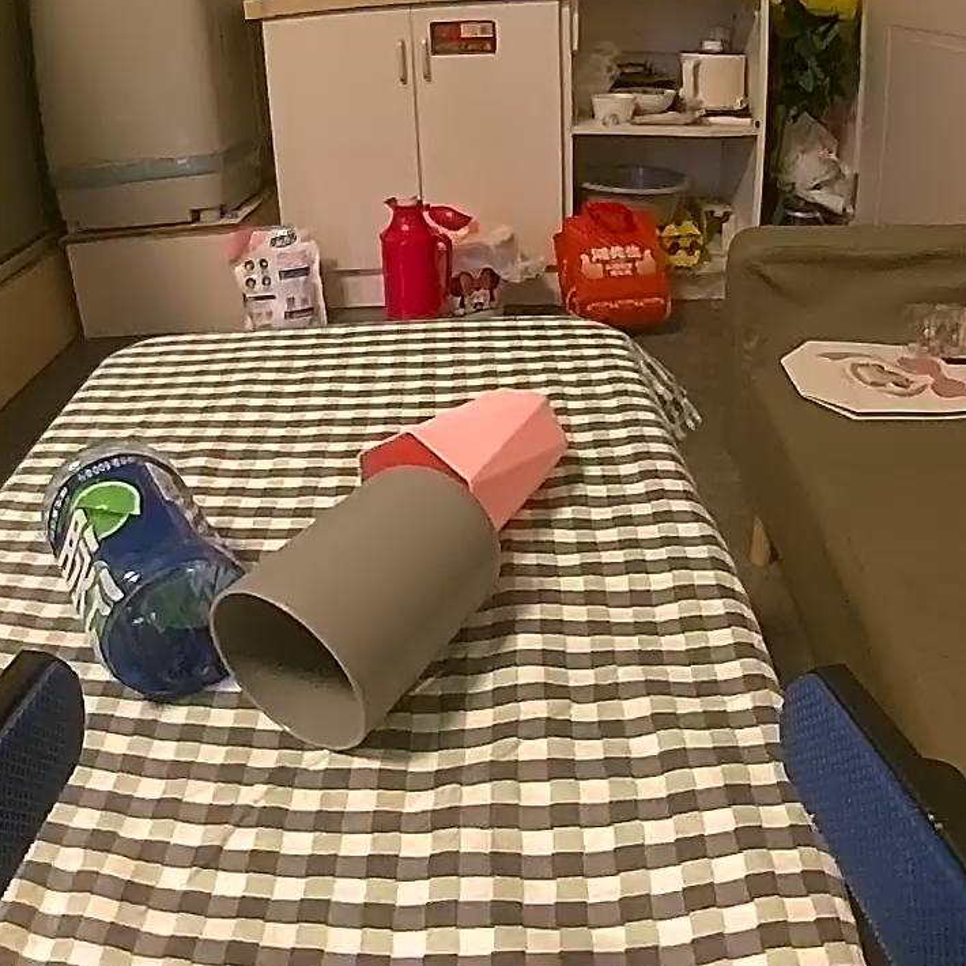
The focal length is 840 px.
Suppose the blue-labelled bottle at (x=138, y=583) gets bumped leftward in the photo. Does that move it toward the centre? Answer in JSON.
=> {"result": "no"}
To move the blue-labelled bottle at (x=138, y=583) onto the spot of the pink faceted cup at (x=480, y=448) by the shortest path, which way does it go in the image, right or left? Answer in JSON.
=> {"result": "right"}
